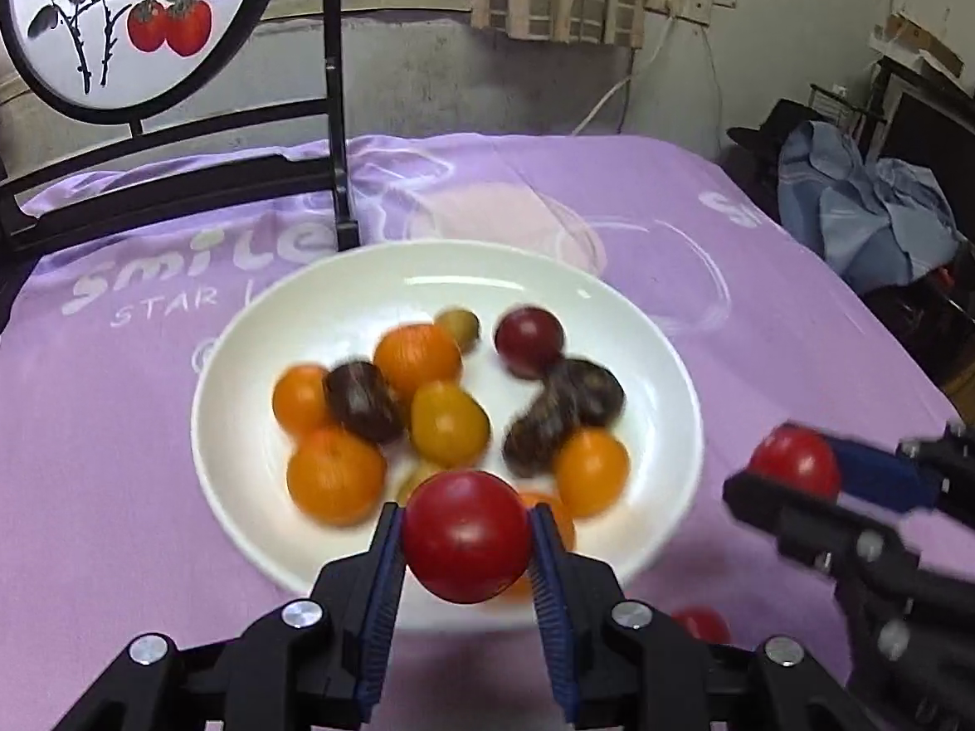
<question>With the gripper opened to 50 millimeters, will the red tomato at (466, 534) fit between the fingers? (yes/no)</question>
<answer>Yes.</answer>
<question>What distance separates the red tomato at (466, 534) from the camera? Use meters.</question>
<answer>About 0.102 meters from the camera.</answer>
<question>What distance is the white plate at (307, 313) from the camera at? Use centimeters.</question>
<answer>That's 29.6 centimeters.</answer>
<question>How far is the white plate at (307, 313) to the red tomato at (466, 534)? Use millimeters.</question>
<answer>I'd say 230 millimeters.</answer>
